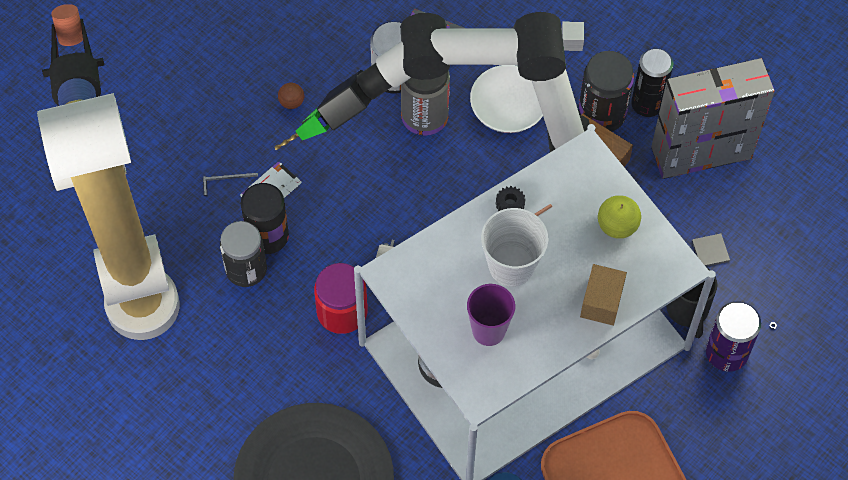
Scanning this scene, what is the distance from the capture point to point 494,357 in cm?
260.4

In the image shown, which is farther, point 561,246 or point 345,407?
point 345,407

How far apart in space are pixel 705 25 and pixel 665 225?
22.98 inches

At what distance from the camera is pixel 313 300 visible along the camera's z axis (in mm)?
2932

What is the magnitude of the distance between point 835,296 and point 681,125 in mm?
365

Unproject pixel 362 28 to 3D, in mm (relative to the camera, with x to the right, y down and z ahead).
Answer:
(-102, -351, 3148)

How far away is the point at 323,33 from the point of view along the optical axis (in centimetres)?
314.4

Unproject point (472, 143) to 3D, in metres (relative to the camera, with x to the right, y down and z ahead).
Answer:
(0.078, -0.155, 3.054)

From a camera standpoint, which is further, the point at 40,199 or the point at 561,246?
the point at 40,199

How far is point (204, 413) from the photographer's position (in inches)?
112.21

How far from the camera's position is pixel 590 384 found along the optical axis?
286.3 cm

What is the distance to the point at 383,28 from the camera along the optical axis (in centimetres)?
301.9

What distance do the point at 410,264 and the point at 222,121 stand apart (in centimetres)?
55.6

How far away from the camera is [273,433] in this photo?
9.265 feet

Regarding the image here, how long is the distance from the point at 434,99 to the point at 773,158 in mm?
558

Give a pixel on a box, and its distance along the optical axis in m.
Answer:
(711,118), 2.879 m

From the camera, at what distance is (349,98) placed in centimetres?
273.1

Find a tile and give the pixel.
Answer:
(711,250)

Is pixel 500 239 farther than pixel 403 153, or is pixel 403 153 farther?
pixel 403 153
